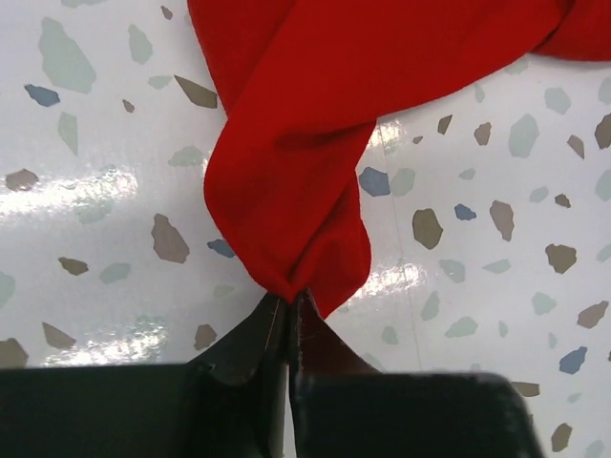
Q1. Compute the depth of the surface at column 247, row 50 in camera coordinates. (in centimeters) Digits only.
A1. 14.1

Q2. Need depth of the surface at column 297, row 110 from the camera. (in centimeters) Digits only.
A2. 13.8

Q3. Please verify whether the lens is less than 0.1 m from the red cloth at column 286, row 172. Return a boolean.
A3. false

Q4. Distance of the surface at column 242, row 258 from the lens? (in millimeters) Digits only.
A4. 140

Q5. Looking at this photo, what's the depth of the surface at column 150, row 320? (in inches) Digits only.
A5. 5.8

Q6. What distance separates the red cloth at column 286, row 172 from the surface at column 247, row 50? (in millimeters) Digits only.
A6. 49

